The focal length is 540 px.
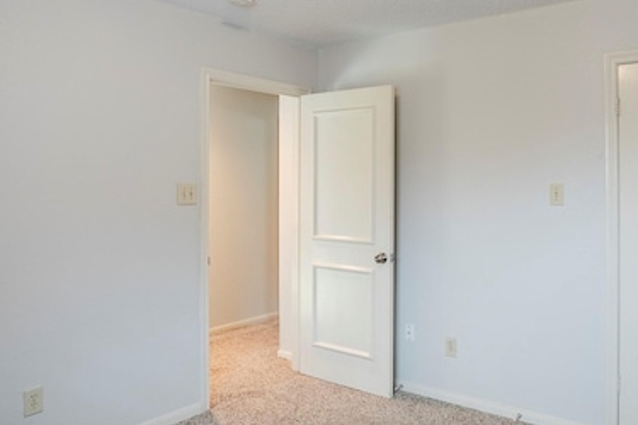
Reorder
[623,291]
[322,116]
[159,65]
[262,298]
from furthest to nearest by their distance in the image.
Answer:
[262,298] → [322,116] → [159,65] → [623,291]

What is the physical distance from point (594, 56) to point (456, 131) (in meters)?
0.86

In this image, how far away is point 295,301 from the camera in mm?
3864

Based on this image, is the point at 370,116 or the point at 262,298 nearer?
the point at 370,116

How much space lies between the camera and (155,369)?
3059 millimetres

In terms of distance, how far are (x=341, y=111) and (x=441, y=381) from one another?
181cm

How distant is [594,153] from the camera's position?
2.56m

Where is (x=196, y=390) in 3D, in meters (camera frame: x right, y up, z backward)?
(-0.67, -1.00, -3.22)

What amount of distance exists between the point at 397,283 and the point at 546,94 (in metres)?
1.48

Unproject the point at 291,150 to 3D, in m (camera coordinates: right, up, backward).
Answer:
(-0.18, 0.45, -3.92)

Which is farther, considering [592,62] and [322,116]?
[322,116]

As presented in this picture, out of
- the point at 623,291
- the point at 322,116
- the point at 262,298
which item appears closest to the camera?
the point at 623,291

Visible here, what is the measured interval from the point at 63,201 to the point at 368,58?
1974 mm

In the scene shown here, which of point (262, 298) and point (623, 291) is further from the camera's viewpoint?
point (262, 298)

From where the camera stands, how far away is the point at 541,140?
275 centimetres

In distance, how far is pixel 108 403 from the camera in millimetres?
2875

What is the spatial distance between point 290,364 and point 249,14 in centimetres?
239

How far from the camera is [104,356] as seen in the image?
9.35 ft

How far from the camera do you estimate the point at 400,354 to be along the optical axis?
136 inches

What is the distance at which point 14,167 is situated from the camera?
2.53m

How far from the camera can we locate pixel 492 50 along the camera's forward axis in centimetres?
293

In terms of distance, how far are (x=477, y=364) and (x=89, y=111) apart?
246 centimetres

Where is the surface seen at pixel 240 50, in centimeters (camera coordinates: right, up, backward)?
(-46, 99, -334)
